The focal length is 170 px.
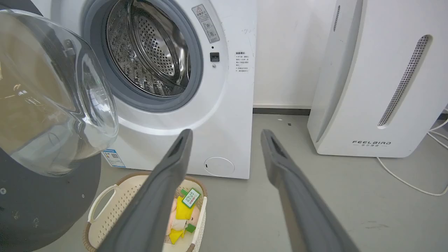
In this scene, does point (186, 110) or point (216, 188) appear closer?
point (186, 110)

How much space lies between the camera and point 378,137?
2.122ft

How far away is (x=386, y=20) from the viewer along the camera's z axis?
0.427 m

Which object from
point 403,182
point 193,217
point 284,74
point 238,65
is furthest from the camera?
point 284,74

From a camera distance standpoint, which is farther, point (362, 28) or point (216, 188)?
point (216, 188)

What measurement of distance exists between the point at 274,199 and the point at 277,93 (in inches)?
22.81

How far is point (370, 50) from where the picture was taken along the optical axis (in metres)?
0.474

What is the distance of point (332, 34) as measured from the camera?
2.001ft

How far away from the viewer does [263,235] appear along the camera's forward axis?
52.6 centimetres

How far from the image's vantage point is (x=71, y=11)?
0.414 m

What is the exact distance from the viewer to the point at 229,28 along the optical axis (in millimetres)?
367

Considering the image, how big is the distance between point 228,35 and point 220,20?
33 mm

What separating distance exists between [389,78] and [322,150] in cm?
35.5

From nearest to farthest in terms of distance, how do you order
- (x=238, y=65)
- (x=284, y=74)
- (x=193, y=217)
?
(x=238, y=65) < (x=193, y=217) < (x=284, y=74)

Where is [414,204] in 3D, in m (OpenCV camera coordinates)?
(0.659, 0.279, 0.553)

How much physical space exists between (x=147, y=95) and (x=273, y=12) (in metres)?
0.644

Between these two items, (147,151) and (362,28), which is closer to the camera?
(362,28)

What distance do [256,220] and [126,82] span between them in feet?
2.085

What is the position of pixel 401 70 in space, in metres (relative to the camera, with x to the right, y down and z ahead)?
(0.527, -0.157, 0.487)

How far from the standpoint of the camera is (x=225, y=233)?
21.25 inches

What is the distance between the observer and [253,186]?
668 mm

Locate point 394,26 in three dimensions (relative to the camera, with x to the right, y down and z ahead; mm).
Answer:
(453, -257, 429)

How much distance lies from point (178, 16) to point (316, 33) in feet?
2.228
